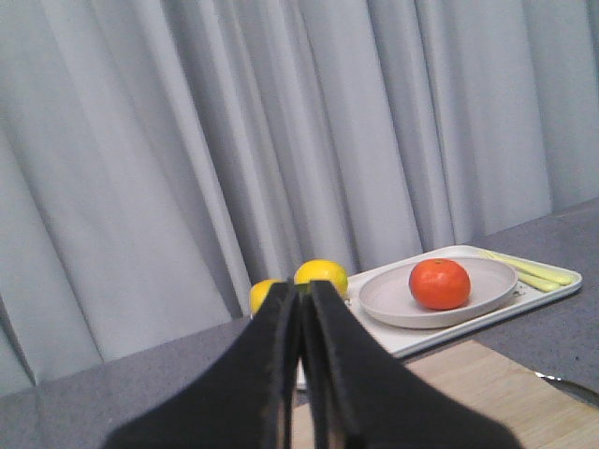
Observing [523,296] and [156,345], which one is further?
[156,345]

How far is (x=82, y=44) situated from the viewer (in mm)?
604

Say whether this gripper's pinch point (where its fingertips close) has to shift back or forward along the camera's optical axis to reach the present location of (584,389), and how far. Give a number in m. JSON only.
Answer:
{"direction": "forward", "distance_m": 0.249}

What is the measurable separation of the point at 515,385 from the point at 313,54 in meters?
0.560

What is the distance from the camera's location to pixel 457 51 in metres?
0.808

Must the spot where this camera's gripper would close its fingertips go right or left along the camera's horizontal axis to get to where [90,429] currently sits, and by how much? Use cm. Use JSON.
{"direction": "left", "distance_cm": 21.7}

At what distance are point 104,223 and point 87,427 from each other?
25.8cm

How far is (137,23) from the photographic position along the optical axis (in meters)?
0.649

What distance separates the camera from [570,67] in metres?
0.875

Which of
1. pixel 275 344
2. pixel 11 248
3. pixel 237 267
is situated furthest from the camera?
pixel 237 267

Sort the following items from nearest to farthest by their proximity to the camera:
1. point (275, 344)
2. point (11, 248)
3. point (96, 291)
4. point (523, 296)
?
1. point (275, 344)
2. point (523, 296)
3. point (11, 248)
4. point (96, 291)

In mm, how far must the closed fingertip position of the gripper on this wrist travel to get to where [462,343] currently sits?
387

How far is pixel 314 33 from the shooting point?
74.0 cm

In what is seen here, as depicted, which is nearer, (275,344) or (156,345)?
(275,344)

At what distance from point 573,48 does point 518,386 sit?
0.747 m

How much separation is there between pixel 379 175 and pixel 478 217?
0.749 ft

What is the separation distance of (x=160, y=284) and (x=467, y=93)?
0.608 meters

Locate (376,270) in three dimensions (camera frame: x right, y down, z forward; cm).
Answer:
(12.1, 10.3, 72.8)

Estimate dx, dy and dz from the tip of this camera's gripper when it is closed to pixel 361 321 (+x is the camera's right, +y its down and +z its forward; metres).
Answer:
(0.078, 0.113, 0.465)

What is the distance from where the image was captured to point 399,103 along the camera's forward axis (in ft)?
2.613

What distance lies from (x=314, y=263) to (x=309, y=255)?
4.41 inches

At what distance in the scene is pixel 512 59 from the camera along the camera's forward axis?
0.843m

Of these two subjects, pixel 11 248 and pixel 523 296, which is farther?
pixel 11 248

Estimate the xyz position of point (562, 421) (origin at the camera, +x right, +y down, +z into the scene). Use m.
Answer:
(0.182, 0.150, 0.322)

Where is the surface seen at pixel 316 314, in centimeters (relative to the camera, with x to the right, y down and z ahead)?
(0.3, 2.2, 9.4)

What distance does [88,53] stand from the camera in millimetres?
607

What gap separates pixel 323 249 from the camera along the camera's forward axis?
75.0 centimetres
